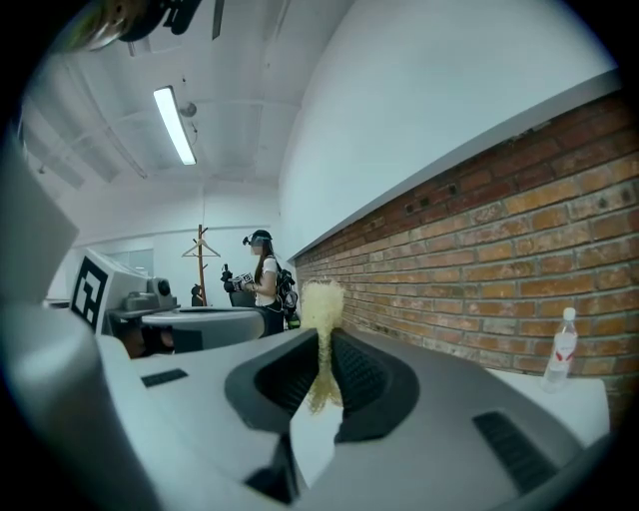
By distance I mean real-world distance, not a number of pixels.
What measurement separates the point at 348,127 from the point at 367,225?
56.2 cm

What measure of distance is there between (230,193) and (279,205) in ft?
3.353

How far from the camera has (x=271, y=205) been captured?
285.3cm

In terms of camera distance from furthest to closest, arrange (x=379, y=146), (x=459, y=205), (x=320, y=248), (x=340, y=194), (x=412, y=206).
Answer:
(x=320, y=248) > (x=340, y=194) > (x=412, y=206) > (x=379, y=146) > (x=459, y=205)

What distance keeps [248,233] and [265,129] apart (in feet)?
5.764

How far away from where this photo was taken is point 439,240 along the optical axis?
482 mm

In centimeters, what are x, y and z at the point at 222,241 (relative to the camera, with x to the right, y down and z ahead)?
(-186.6, -24.5, 241.7)

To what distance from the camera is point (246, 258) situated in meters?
2.522

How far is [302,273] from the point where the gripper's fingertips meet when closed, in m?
2.240

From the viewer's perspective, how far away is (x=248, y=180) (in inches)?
107.69

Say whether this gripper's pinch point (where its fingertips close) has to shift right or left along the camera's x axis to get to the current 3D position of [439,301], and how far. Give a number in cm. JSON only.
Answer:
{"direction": "right", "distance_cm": 45.0}

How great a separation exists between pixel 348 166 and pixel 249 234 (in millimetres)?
2436

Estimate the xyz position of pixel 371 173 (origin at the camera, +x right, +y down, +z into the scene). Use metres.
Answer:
(0.199, -0.346, 0.579)

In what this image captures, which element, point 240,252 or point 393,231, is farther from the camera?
point 240,252

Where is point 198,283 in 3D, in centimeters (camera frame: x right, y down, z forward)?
(-221.6, 51.5, 215.1)

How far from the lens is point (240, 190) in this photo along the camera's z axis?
8.707 ft

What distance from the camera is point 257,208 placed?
2739mm

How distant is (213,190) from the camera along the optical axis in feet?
8.028

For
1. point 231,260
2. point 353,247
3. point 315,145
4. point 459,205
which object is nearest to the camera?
point 459,205

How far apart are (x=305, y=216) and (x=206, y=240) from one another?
7.052 feet

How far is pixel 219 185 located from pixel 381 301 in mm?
3412

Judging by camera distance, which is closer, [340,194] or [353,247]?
[340,194]

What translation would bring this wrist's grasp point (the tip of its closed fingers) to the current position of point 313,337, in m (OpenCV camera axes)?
(-0.001, 0.003, -0.014)

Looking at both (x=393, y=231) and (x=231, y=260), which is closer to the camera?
(x=393, y=231)

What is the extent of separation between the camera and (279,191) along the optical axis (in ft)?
9.479

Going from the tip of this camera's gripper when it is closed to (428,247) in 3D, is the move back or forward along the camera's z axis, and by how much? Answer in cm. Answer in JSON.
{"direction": "forward", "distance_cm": 42.1}

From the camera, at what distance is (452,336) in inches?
16.67
